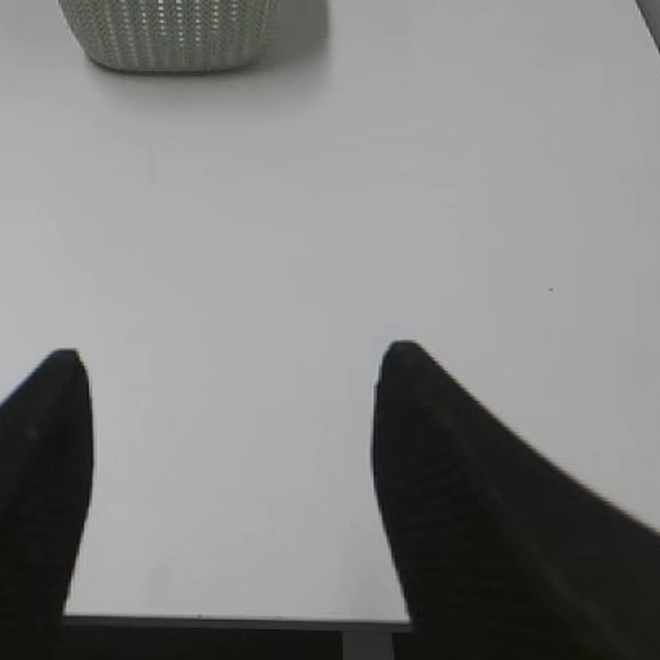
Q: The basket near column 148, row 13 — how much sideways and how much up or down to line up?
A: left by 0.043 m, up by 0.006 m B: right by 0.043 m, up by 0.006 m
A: A
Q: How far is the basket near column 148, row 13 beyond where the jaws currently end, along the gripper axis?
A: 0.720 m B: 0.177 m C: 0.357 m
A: C
